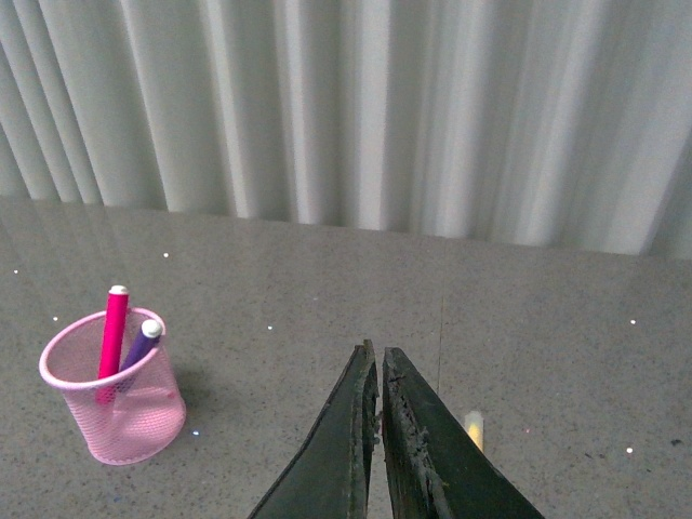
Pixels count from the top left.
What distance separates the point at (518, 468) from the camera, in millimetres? roughly 334 mm
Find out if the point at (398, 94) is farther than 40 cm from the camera yes
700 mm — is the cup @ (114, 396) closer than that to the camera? yes
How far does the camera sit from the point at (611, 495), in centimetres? roughly 31.5 cm
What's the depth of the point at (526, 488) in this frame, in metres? roughly 0.320 m
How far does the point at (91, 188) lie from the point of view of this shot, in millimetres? roughly 796 mm
